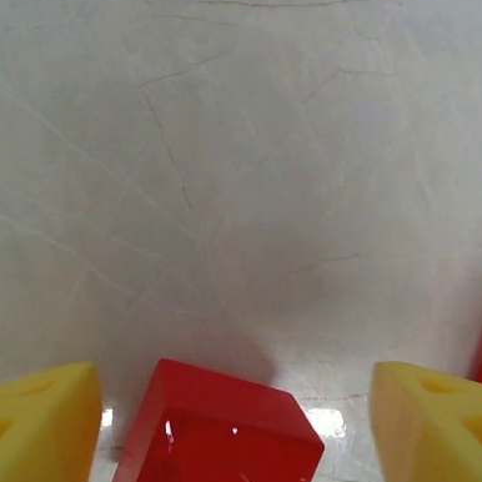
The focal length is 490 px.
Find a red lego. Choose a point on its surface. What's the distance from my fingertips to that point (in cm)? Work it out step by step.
Where the fingertips would meet: pixel (235, 388), depth ~ 9.3 cm
Red lego: pixel (215, 437), depth ~ 8.5 cm
Forward = object depth - fingertip depth = 8.5 - 9.3 = -0.8 cm
Right of the fingertips ~ -0.4 cm
Down from the fingertips ~ 0.6 cm
Straight-line distance = sqrt(forward**2 + right**2 + down**2) = sqrt((-0.8)**2 + (-0.4)**2 + 0.6**2) = 1.1 cm
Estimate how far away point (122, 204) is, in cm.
10.0
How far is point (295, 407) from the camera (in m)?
0.10
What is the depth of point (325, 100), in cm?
10.6
